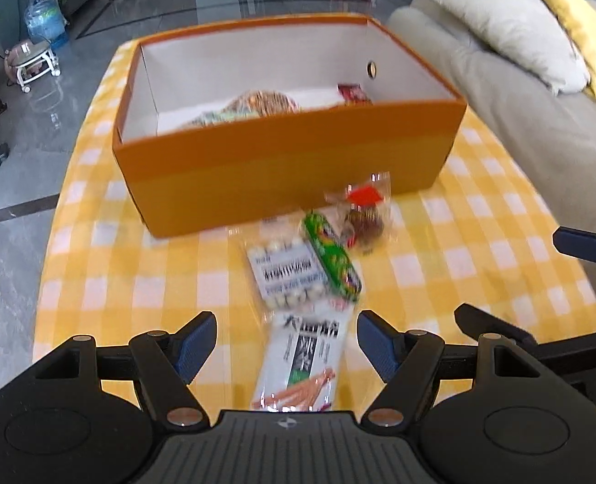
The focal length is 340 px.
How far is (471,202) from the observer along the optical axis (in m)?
0.34

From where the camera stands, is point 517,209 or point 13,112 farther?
point 13,112

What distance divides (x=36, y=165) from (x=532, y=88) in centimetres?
146.1

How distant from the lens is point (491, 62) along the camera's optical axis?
59.6 cm

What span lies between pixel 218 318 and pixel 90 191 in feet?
0.70

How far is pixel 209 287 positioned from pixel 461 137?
36.5cm

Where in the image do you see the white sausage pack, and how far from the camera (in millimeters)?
[308, 356], 238 millimeters

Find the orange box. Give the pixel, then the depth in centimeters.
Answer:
[285,160], 26.0 centimeters

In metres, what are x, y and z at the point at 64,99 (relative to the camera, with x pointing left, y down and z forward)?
(1.040, -0.639, 1.174)

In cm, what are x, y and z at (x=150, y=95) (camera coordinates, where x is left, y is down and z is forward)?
(18.0, -18.1, 36.6)

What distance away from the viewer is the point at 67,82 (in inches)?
49.73

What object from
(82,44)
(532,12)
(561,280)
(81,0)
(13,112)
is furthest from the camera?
(81,0)

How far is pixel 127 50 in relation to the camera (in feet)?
1.79

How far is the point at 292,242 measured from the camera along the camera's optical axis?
11.30 inches

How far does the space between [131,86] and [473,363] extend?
1.090 ft

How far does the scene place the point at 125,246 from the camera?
0.29 meters

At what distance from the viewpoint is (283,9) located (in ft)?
5.79

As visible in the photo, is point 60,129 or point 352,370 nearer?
point 352,370

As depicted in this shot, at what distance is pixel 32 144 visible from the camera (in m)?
0.99
